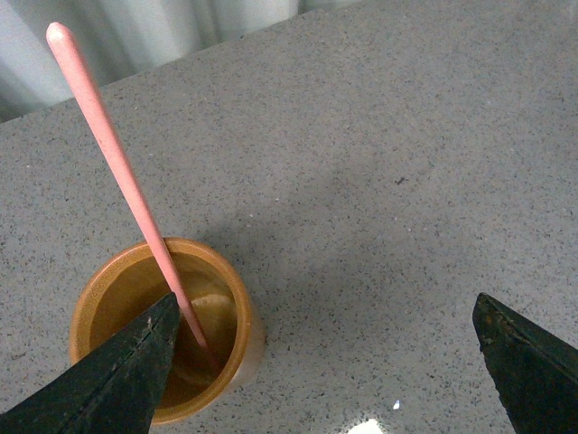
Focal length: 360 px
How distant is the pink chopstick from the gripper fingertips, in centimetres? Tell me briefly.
I'd put it at 11.4 centimeters.
